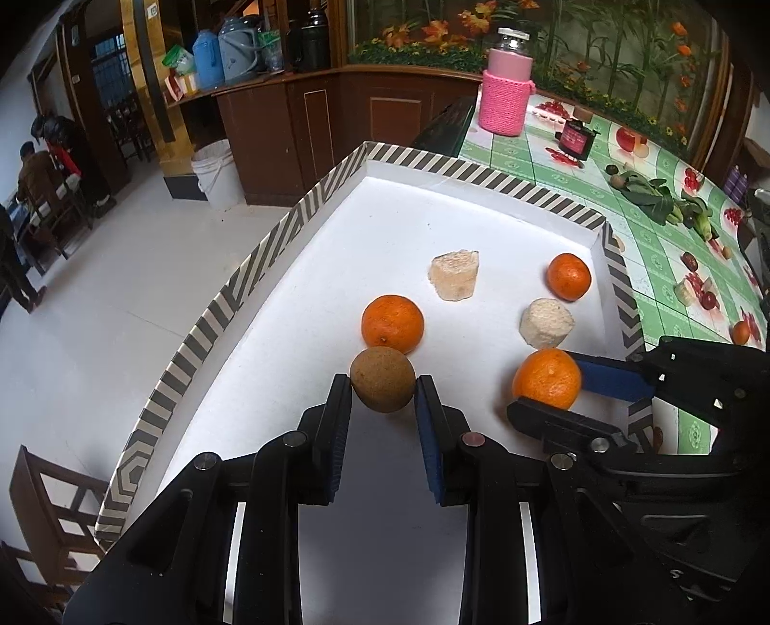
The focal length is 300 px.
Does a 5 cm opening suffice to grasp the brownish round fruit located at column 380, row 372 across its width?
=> Yes.
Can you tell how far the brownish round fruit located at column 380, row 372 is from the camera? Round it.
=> 11 cm.
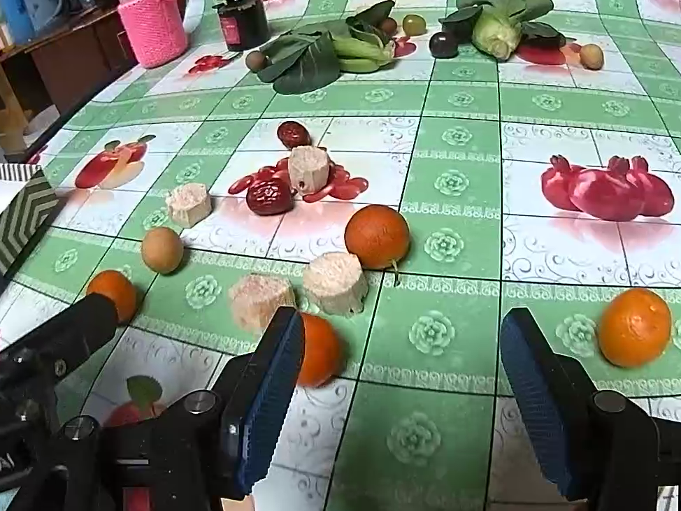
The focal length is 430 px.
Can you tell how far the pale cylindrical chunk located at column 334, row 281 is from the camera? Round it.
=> 19 cm.
